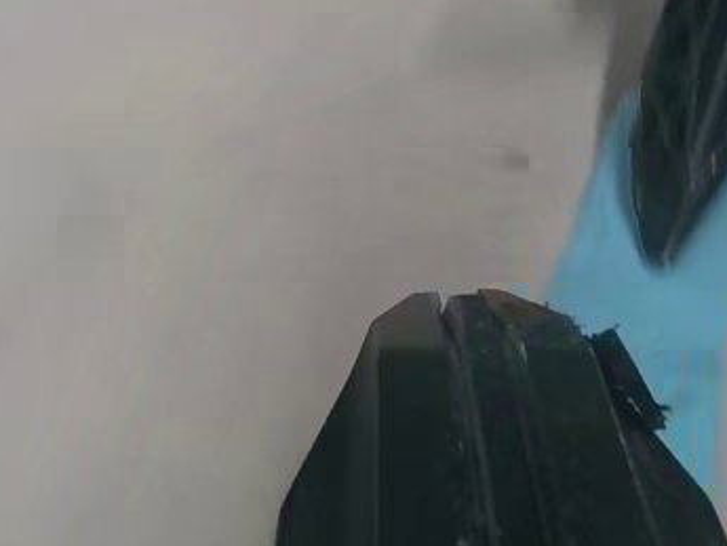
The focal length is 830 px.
closer to camera (the spot at pixel (x=559, y=266) vs the spot at pixel (x=414, y=420)) ... spot at pixel (x=414, y=420)
closer to camera (the spot at pixel (x=393, y=340) vs the spot at pixel (x=544, y=150)) ... spot at pixel (x=393, y=340)
closer to camera (the spot at pixel (x=658, y=117) vs the spot at pixel (x=551, y=435)) ... spot at pixel (x=551, y=435)
depth to the spot at pixel (x=489, y=190) (inches) ... 8.1
line length the spot at pixel (x=489, y=190) to the spot at pixel (x=551, y=435) (inches) ... 5.7
line length the spot at pixel (x=559, y=266) to the spot at pixel (x=658, y=117) (inches) ... 1.5
